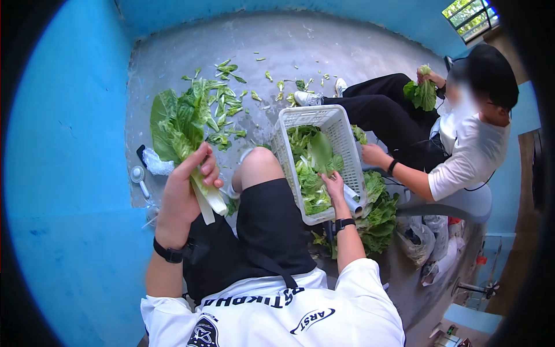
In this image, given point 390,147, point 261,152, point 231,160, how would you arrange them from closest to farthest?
point 261,152 < point 390,147 < point 231,160

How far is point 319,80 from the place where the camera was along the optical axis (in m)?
1.149

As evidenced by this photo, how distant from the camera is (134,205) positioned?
783 mm

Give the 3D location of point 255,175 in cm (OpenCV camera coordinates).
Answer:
(-4.8, 0.3, 42.8)

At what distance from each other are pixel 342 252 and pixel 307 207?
0.446 metres

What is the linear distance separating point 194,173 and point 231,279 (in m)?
0.304

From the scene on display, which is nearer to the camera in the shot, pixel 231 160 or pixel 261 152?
pixel 261 152

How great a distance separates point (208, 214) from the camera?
273 mm

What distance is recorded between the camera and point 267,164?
1.432 ft

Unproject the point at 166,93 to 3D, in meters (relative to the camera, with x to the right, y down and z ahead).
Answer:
(-0.196, -0.146, 0.250)

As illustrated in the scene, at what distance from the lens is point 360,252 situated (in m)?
0.410

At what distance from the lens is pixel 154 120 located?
261 millimetres

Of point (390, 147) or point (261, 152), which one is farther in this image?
point (390, 147)

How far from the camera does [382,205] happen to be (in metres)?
0.782

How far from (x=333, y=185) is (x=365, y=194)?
0.328 meters

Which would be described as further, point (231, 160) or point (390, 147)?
point (231, 160)

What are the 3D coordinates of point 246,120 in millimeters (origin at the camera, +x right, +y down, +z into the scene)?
(-171, -325, 1022)

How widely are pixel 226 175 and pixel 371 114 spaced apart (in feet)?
2.704

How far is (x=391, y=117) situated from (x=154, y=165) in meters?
1.242

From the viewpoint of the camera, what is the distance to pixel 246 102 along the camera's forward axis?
103.2 centimetres

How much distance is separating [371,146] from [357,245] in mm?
406

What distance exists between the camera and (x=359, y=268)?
12.87 inches

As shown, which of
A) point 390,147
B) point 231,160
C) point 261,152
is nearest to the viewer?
point 261,152
